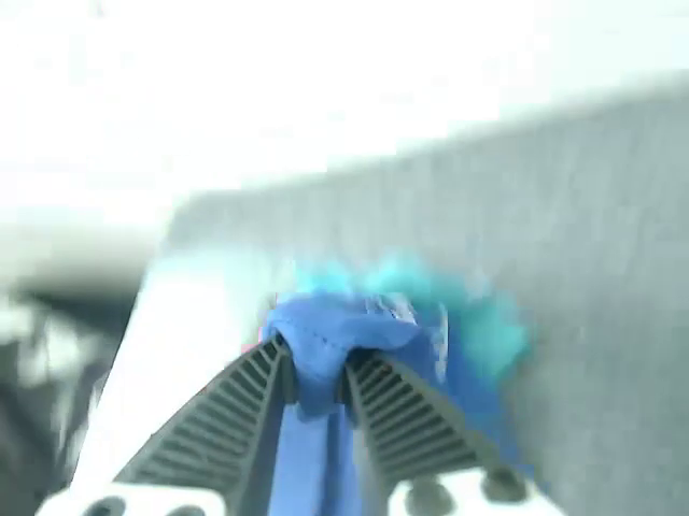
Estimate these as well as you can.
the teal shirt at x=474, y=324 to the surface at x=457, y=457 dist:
298 millimetres.
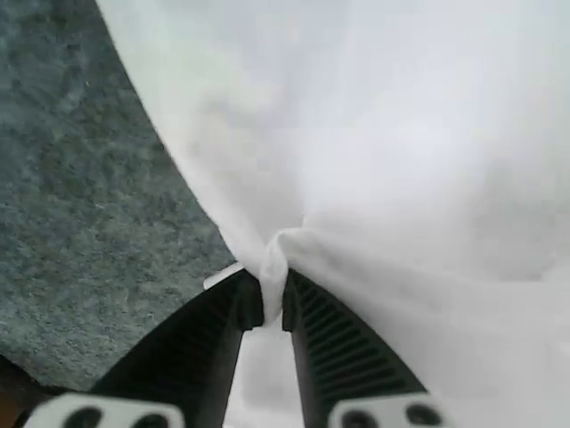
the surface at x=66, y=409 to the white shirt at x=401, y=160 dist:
96 millimetres.
